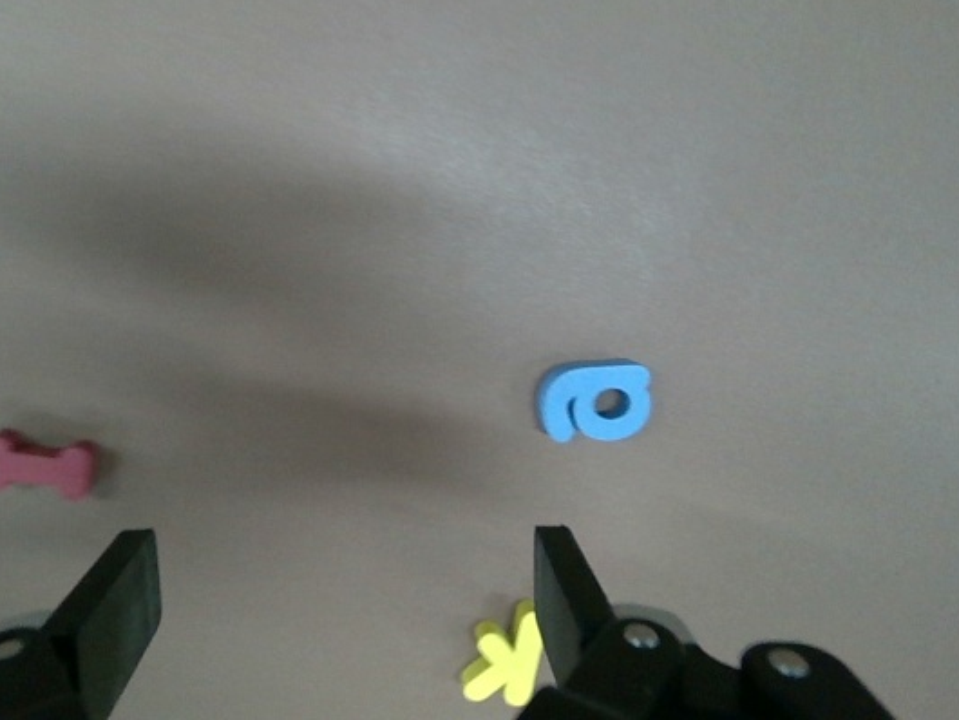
(1) Does the yellow letter at (502,661) sit on the left-hand side of the gripper in this picture? Write 1 for yes and 0 for no.
Solution: 0
(2) How far is the yellow letter at (502,661) beyond where the jaws currently end, along the gripper axis? Answer in inches.
Solution: Roughly 2.0 inches.
